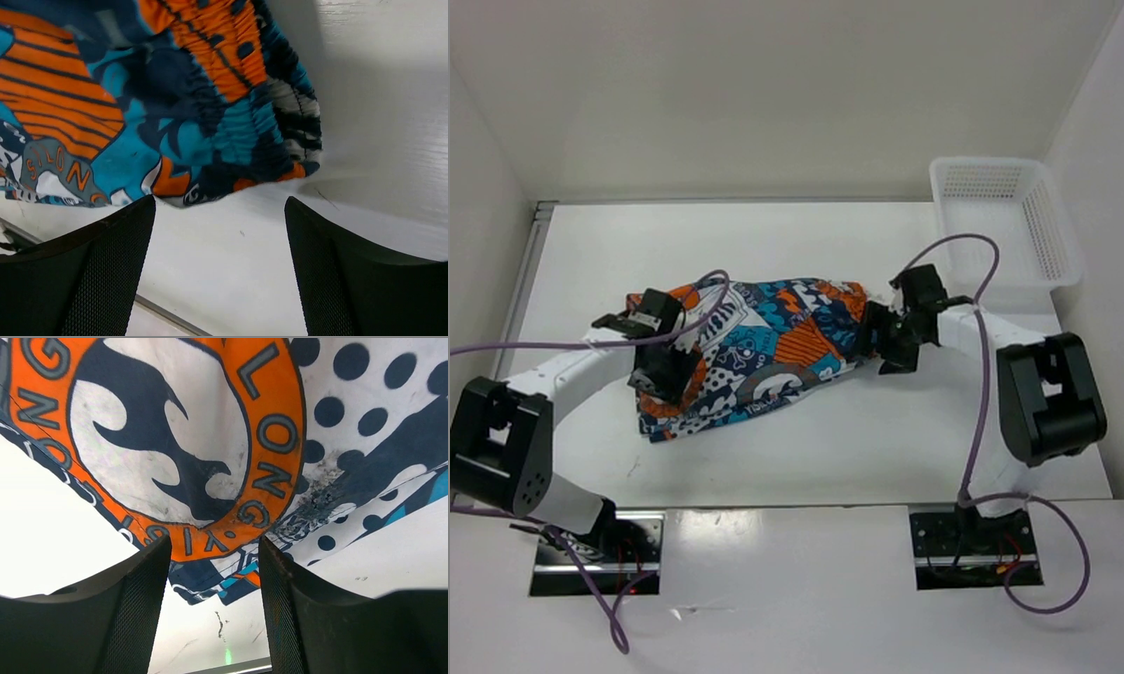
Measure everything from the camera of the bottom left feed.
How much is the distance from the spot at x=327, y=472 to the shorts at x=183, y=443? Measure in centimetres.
7.0 cm.

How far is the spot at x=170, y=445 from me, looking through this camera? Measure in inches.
5.3 in.

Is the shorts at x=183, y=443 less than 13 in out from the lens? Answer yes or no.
Yes.

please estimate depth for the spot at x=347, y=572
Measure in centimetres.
20.6 cm.

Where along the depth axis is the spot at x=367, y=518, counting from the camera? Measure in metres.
0.170 m.

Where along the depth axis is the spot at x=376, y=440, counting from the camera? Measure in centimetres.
12.5 cm.

